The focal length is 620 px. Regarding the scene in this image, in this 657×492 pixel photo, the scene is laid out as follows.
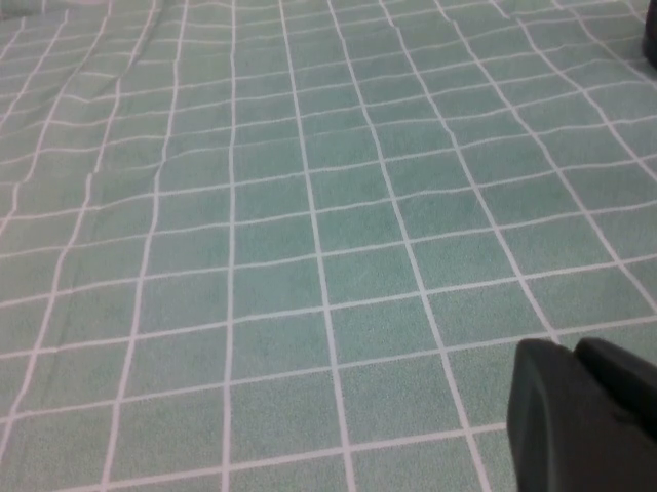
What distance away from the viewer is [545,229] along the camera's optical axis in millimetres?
330

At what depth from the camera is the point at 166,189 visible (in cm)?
40.7

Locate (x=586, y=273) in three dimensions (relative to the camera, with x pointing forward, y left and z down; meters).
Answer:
(0.302, -0.127, 0.009)

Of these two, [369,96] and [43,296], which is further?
[369,96]

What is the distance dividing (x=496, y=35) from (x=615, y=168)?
0.687 ft

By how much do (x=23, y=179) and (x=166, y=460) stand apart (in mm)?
274

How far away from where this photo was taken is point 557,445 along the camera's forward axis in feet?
0.237

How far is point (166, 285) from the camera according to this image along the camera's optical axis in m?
0.336

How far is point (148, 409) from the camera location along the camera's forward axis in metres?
0.276

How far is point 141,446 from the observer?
262 millimetres

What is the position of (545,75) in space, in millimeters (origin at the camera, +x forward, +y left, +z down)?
(457, -162, -131)

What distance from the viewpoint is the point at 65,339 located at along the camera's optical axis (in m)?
0.315

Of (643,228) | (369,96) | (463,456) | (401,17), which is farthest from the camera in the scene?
(401,17)

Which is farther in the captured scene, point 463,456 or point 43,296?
point 43,296

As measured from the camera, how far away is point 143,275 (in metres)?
0.345

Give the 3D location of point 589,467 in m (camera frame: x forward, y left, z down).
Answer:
(0.063, -0.027, 0.022)

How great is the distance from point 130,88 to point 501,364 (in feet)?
1.328

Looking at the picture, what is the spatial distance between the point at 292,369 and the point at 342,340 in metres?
0.027

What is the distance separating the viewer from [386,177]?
0.385 metres

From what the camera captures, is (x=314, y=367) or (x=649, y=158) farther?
(x=649, y=158)

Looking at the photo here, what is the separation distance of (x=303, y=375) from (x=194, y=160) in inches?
8.27

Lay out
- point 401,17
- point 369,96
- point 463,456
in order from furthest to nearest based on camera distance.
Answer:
point 401,17 → point 369,96 → point 463,456
